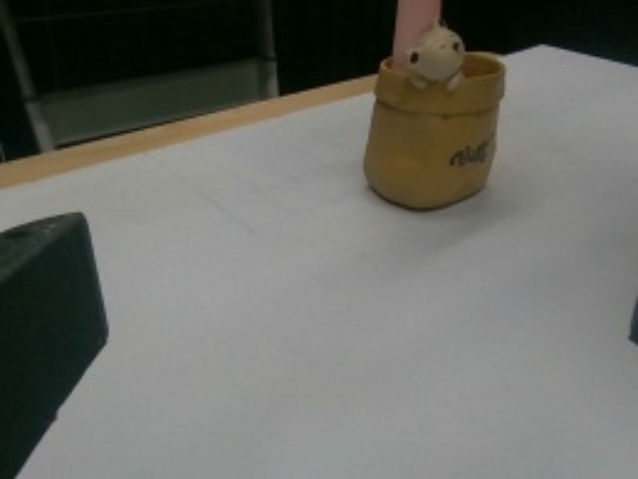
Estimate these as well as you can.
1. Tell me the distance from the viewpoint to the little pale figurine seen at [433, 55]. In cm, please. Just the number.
27.2
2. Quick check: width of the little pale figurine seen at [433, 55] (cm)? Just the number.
2.8
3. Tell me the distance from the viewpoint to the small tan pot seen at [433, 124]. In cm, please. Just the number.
29.7
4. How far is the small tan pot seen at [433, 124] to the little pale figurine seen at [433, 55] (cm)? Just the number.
3.8
